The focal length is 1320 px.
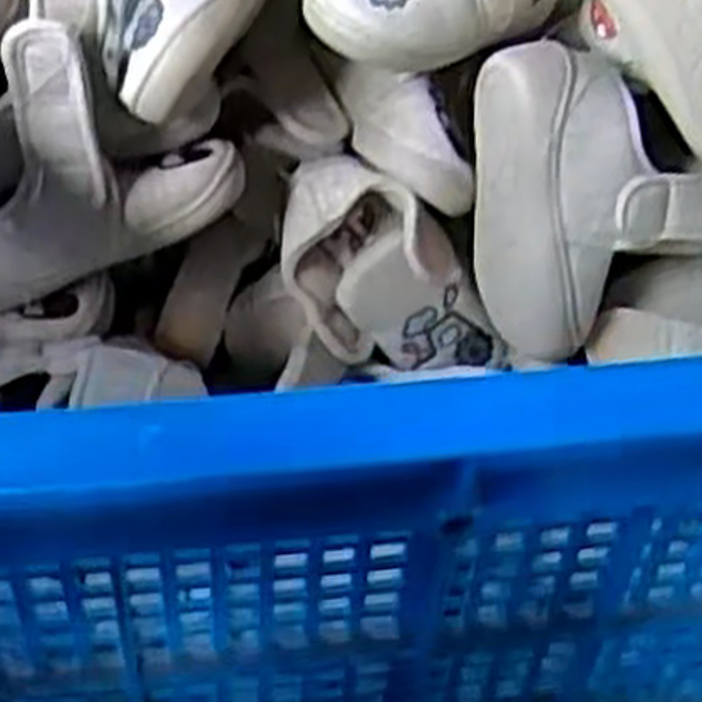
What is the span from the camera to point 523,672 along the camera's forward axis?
0.467 m

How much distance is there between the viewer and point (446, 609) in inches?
16.67

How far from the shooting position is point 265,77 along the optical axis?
2.247ft

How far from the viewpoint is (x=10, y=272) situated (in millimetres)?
620

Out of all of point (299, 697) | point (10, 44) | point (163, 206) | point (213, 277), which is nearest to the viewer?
point (299, 697)

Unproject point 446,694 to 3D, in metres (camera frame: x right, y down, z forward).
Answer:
(0.034, 0.123, 0.471)

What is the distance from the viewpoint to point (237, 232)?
69.5 centimetres

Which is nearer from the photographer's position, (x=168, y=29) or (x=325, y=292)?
(x=168, y=29)

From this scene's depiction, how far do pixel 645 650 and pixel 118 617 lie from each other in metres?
0.188

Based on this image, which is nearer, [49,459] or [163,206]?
[49,459]

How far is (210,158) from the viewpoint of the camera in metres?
0.623

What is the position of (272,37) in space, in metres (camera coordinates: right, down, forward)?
(-0.040, -0.157, 0.663)

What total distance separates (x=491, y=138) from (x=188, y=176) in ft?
0.477

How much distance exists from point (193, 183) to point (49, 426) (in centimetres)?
30.9

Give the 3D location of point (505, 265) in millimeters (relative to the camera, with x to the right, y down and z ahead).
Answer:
(75, -42, 648)

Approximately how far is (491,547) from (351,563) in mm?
43

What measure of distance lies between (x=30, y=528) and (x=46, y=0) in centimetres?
29.4

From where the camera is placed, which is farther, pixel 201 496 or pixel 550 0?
pixel 550 0

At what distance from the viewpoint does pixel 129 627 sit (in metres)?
0.403

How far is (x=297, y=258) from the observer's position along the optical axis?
0.681 metres

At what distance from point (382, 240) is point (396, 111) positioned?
2.66 inches

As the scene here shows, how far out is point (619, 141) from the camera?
623 mm

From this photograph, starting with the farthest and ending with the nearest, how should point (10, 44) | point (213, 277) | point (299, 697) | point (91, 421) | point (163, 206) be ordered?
point (213, 277) → point (163, 206) → point (10, 44) → point (299, 697) → point (91, 421)
